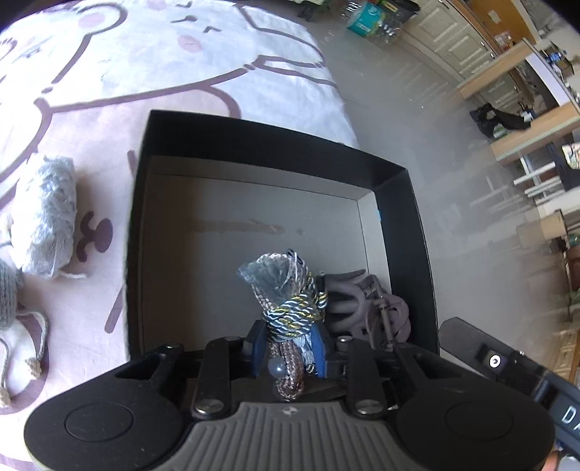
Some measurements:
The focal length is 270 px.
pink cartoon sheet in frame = true
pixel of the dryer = no dryer visible
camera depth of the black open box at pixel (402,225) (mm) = 206
